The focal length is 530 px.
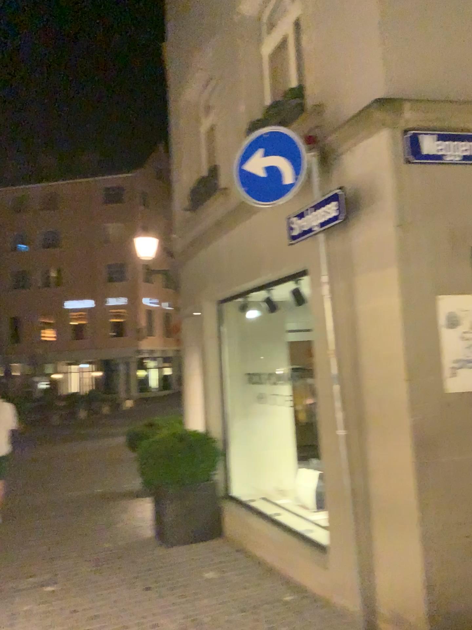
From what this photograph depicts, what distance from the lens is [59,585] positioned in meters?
4.39

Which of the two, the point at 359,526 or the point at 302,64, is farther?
the point at 302,64

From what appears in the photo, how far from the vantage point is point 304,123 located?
414 cm

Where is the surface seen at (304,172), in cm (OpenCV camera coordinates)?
(54, -105, 407)

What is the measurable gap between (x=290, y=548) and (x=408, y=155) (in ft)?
10.6

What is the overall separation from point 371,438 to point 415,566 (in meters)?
0.75

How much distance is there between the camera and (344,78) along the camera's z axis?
3.71 m

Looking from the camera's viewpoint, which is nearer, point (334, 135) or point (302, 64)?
point (334, 135)

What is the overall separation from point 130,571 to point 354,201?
12.0 ft

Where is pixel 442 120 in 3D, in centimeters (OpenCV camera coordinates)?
(124, -112, 313)

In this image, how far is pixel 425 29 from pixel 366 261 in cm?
158

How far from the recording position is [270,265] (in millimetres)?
4738

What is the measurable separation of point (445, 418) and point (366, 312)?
2.64ft

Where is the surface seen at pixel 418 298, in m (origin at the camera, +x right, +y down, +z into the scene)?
(1.07, -0.06, 3.06)

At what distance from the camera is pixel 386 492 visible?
3.25 metres

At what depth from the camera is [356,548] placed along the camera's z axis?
3416mm

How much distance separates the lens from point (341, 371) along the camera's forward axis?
335 centimetres

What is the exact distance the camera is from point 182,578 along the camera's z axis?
437cm

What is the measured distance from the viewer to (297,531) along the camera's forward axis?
14.6 feet

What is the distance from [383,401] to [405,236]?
1015mm
